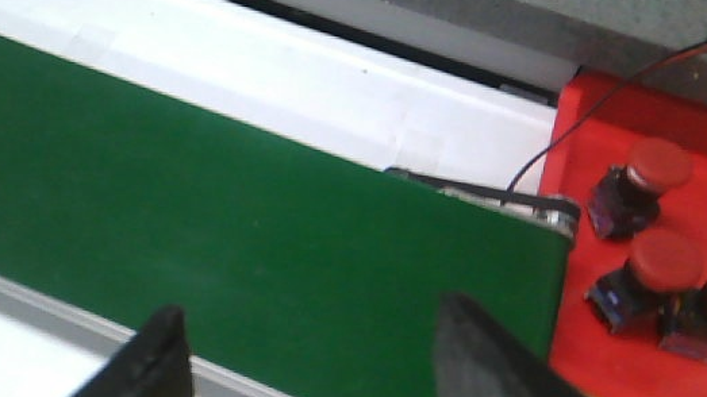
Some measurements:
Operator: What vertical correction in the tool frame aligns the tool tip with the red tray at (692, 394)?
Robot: down: 194mm
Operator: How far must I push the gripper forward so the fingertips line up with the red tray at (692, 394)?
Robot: 230mm
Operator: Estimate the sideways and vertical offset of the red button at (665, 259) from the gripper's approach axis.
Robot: right: 191mm, down: 102mm
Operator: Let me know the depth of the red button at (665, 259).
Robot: 363mm
